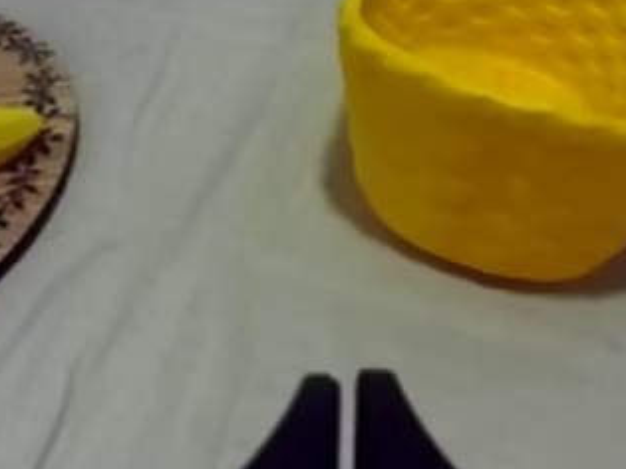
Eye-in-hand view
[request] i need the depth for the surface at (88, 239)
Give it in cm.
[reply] 34.6 centimetres, roughly.
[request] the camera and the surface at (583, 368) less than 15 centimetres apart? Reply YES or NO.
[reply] NO
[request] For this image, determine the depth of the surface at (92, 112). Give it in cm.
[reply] Looks like 40.9 centimetres.
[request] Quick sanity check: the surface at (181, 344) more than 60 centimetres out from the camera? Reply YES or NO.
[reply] NO
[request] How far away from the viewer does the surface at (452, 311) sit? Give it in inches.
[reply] It's 13.4 inches away.
